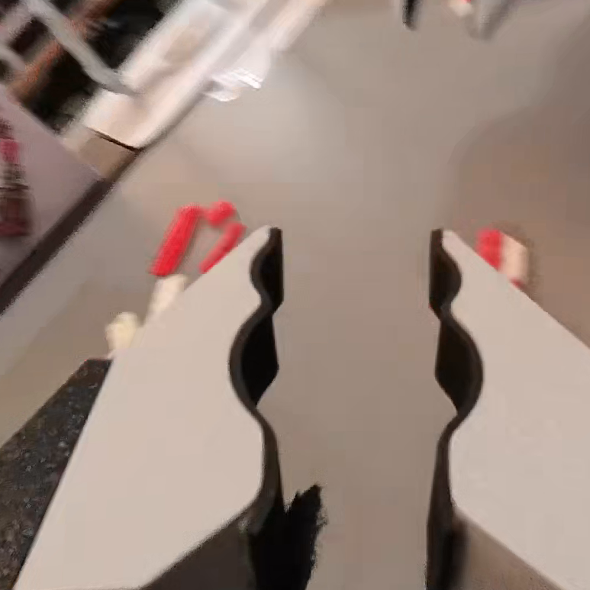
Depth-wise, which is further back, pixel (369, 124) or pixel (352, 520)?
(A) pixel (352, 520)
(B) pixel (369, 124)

(B)

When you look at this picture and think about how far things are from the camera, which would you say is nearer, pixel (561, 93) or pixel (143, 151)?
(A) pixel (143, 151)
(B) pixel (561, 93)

(B)

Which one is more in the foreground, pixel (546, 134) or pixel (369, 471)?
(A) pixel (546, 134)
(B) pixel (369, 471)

(B)

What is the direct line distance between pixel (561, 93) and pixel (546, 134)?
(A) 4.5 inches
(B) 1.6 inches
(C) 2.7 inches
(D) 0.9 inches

(D)

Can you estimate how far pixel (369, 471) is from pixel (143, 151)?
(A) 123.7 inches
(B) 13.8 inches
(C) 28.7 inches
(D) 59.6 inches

(B)

